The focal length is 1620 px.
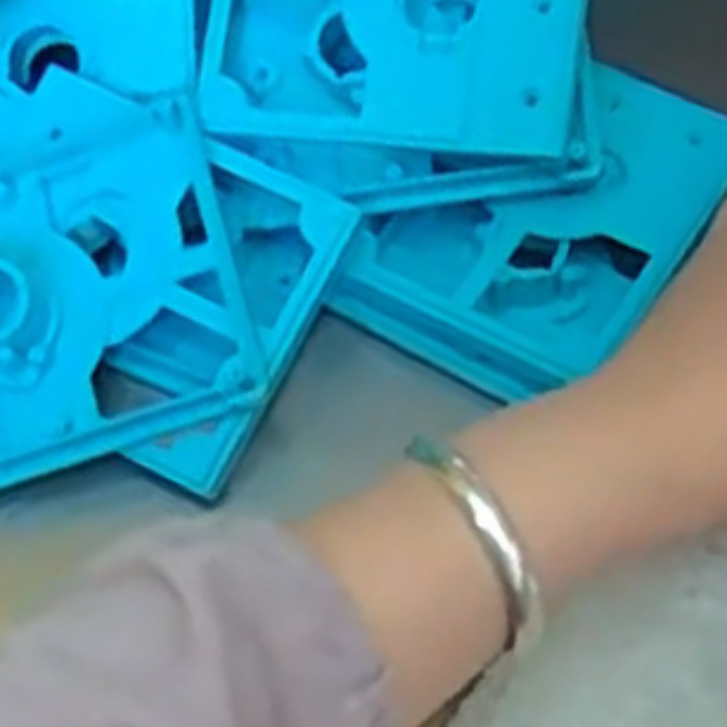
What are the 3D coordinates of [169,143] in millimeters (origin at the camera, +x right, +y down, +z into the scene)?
(-58, -65, 501)

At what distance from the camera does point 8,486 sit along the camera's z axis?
48.7 cm

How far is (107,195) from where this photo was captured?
50.8 cm

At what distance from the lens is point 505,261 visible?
1.653 feet

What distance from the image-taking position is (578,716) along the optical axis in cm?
41.9

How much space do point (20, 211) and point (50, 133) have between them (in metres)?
0.033

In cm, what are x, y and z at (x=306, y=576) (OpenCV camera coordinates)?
(-1.2, 4.5, 34.4)

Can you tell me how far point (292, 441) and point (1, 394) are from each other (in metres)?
0.092

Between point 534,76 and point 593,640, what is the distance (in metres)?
0.173

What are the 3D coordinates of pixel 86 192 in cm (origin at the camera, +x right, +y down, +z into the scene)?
(-8.5, -5.1, 50.9)

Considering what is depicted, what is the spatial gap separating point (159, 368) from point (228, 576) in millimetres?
185

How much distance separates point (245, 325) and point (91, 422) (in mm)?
53

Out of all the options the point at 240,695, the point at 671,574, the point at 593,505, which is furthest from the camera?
the point at 671,574

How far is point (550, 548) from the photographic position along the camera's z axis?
14.52 inches

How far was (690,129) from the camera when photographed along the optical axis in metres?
0.529

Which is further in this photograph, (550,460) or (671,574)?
(671,574)

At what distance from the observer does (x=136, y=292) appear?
496mm

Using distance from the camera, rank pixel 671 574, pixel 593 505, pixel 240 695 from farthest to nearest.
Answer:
pixel 671 574 > pixel 593 505 > pixel 240 695

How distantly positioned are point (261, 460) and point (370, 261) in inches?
2.81

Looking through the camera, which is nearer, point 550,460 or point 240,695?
point 240,695

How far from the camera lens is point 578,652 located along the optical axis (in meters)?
0.427

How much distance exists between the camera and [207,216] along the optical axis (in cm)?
49.8

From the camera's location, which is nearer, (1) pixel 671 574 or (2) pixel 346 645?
(2) pixel 346 645
